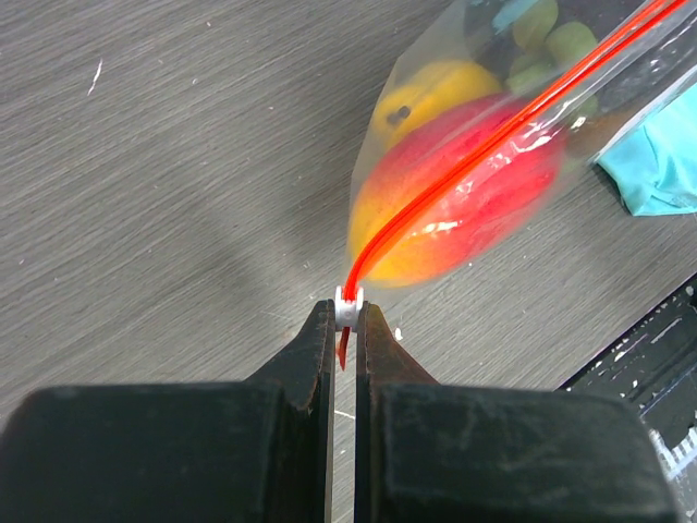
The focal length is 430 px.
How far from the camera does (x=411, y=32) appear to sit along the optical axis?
1.082 feet

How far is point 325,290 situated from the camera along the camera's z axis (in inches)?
12.09

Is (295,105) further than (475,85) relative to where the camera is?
Yes

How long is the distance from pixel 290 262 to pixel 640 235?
0.310 meters

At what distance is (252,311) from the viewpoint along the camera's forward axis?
0.295 m

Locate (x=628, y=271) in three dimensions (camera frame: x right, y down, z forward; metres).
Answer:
(0.245, 0.007, 0.370)

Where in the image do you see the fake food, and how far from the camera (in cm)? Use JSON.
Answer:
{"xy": [457, 195], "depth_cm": 14.7}

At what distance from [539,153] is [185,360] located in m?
0.244

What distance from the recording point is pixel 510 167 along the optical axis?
0.151 metres

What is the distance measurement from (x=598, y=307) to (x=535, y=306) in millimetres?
63

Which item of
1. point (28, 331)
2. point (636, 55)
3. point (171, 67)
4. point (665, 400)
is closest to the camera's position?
point (636, 55)

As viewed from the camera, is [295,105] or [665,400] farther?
[665,400]

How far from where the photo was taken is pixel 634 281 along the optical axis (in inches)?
14.59

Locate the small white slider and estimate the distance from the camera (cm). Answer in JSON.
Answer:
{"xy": [349, 306], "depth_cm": 13.6}

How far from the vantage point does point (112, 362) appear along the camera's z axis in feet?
0.897

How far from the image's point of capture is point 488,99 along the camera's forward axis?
0.523 ft

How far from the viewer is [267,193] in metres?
0.300

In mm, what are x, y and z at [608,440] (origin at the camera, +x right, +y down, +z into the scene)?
(20, 13, 32)

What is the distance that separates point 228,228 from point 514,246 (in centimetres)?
22.3
